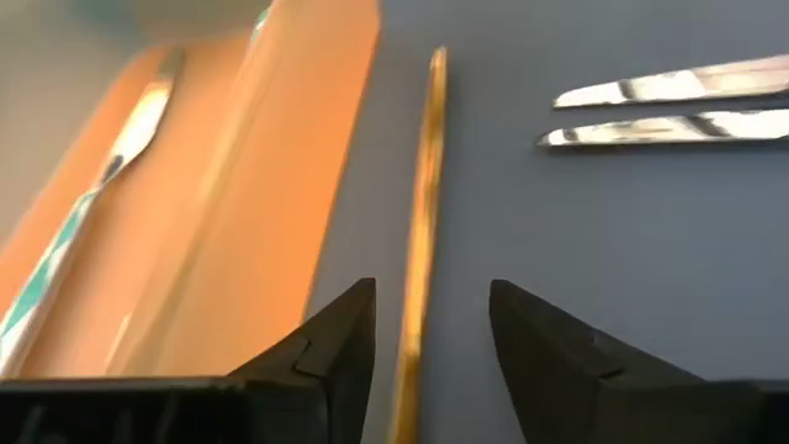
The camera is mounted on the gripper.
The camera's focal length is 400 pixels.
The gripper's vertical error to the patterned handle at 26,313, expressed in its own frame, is 2.5 centimetres down.
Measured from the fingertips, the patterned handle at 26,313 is 15.3 centimetres away.
